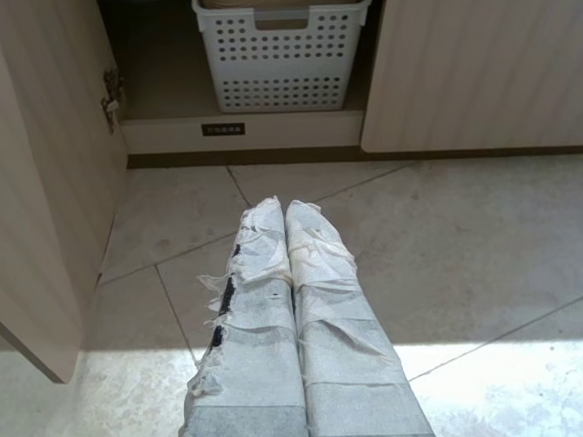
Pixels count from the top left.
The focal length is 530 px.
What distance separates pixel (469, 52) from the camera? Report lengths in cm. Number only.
76.0
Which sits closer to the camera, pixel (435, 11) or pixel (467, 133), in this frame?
pixel (435, 11)
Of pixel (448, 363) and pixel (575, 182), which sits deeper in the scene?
pixel (575, 182)
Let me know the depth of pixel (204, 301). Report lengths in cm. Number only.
79.2
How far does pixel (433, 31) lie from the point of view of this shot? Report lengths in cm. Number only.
72.6
